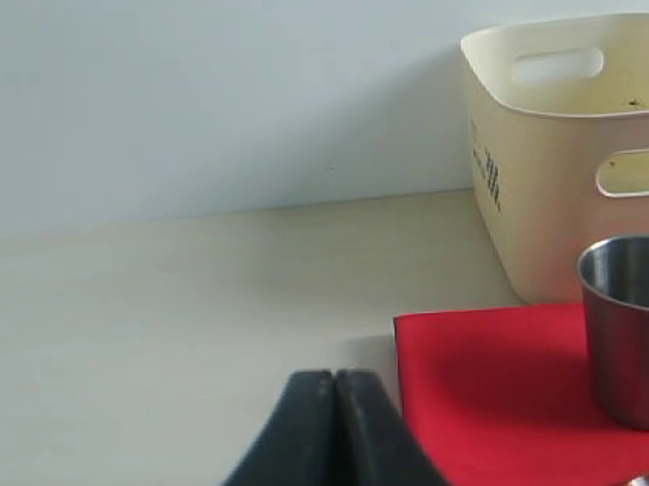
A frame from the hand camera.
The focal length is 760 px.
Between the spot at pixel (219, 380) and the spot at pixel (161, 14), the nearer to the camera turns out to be the spot at pixel (219, 380).
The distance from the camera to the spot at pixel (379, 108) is 644 mm.
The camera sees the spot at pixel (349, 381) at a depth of 111 mm.
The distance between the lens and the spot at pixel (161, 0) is 599 mm.
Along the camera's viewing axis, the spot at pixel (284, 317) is 531 mm out.
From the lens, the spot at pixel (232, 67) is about 625 mm away.
